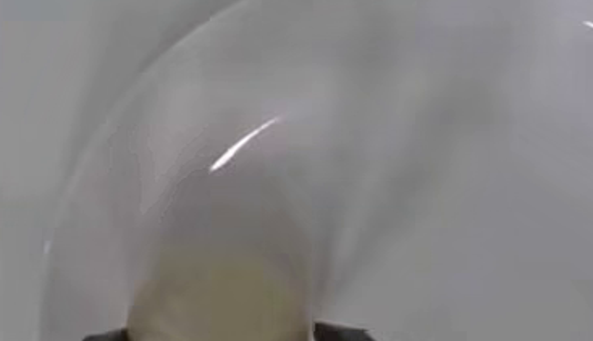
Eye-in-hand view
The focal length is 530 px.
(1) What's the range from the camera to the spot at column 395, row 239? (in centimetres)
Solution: 24.9 centimetres
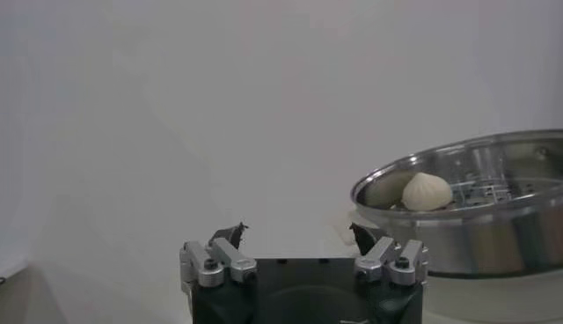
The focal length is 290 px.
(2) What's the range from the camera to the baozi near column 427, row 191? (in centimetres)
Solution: 45.3 centimetres
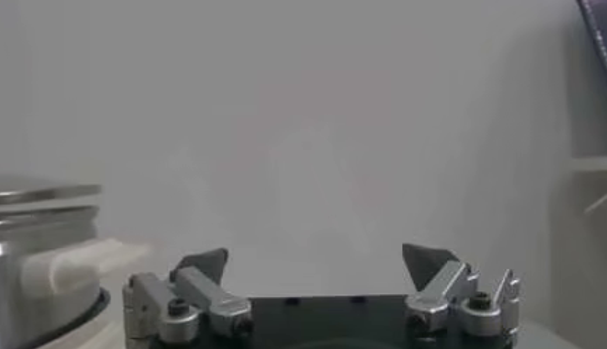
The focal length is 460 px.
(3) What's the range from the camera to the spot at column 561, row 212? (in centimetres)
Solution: 66.9 centimetres
